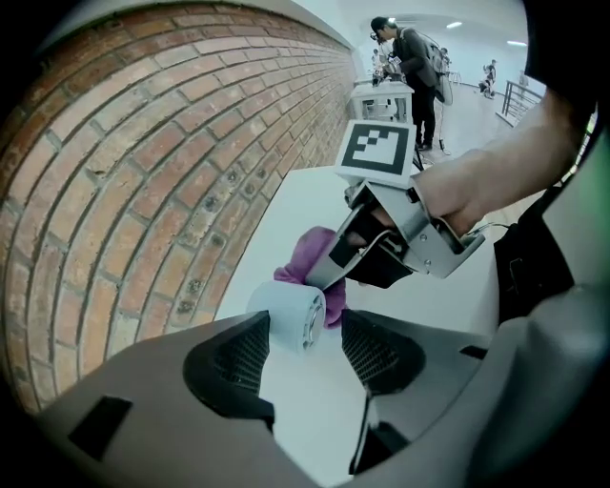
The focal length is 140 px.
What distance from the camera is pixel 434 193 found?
89 mm

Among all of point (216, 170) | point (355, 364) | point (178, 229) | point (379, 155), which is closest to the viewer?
point (355, 364)

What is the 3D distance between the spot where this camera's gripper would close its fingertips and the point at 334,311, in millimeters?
53

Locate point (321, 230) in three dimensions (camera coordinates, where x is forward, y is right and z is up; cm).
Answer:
(19.6, 2.6, 1.8)

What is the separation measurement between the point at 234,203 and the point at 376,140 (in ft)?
1.181

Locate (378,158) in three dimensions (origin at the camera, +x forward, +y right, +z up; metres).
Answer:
(0.098, 0.061, 0.068)

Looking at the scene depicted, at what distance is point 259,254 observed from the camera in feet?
1.270

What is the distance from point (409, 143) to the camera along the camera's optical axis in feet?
0.281

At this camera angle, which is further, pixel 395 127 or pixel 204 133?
pixel 204 133

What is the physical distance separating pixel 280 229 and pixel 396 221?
340 millimetres

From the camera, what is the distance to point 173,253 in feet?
0.792

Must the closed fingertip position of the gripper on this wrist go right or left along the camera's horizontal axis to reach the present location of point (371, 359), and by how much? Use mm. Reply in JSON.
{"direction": "right", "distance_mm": 28}

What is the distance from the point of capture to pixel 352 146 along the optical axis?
10.9 cm

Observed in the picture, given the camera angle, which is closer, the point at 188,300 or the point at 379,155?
the point at 379,155

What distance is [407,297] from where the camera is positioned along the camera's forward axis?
8.71 inches

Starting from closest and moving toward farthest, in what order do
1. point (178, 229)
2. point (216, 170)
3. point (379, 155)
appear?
point (379, 155), point (178, 229), point (216, 170)

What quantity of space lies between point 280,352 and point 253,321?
0.795ft

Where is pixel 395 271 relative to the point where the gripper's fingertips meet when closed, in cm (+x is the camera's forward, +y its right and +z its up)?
(4.4, 10.2, 2.0)

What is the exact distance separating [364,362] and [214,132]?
469 millimetres

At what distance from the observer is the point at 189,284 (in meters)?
0.273

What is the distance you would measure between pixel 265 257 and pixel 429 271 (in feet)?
1.138

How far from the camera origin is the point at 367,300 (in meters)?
0.247

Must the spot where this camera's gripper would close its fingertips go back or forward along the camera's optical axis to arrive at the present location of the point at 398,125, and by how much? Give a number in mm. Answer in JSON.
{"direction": "back", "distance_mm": 20}

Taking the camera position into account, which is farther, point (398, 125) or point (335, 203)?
point (335, 203)

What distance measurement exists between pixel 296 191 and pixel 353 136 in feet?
1.207

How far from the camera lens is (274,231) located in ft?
1.343

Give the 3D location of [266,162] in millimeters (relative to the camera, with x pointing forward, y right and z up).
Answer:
(436, -122, 269)
